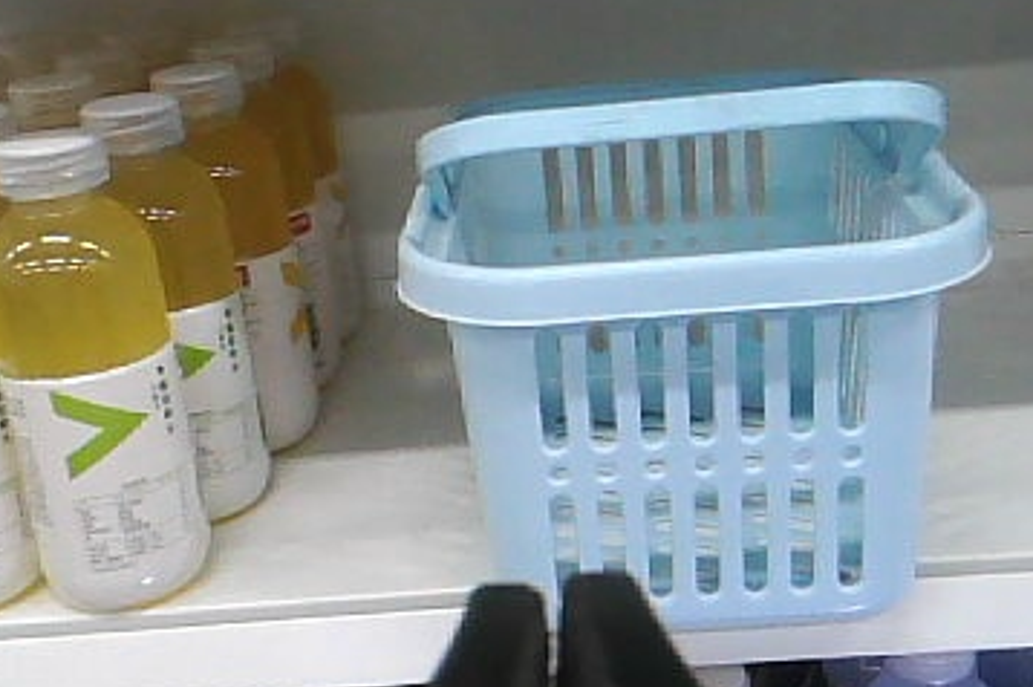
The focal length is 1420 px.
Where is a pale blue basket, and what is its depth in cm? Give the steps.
Pixel: (685, 284)
Endpoints: (454, 352), (930, 352)
Size in the image = 930 - 454 = 476 px
True size ≈ 15.8 cm
Distance from the camera = focal length · true size / size in the image = 1420 · 15.8 / 476 = 47.1 cm
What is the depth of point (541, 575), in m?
0.508
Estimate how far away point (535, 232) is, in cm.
70.4
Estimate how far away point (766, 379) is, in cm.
47.1
